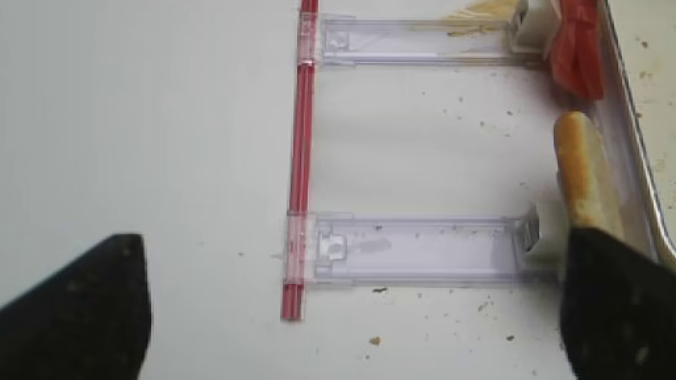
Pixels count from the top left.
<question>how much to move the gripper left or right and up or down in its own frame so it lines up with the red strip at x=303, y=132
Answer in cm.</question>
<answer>Move the gripper 2.8cm left and 7.0cm down.</answer>
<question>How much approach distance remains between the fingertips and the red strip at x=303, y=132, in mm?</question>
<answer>Roughly 247mm ahead of the tips.</answer>
